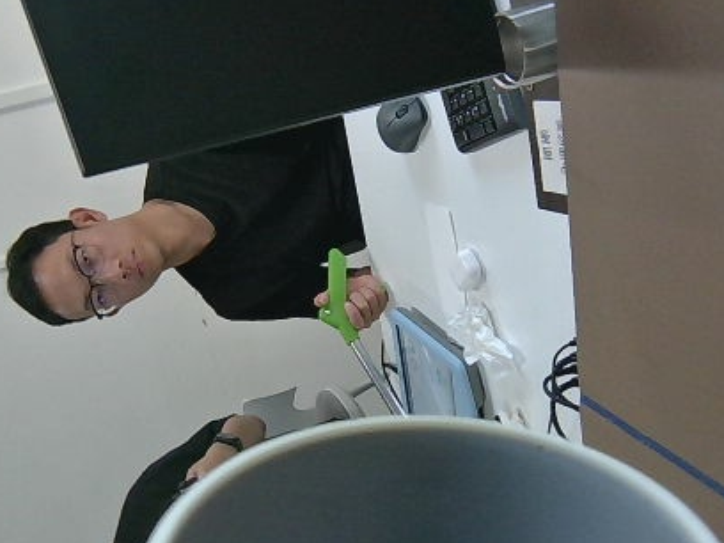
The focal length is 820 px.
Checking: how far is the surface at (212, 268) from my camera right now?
5.1 ft
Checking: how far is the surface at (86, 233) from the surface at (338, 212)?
1.5 ft
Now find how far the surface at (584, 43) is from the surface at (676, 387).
0.8 ft
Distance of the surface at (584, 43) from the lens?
1.9 ft
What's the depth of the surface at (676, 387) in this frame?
2.0 ft
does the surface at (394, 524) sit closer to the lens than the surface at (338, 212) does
yep
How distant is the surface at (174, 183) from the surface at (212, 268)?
0.6 ft
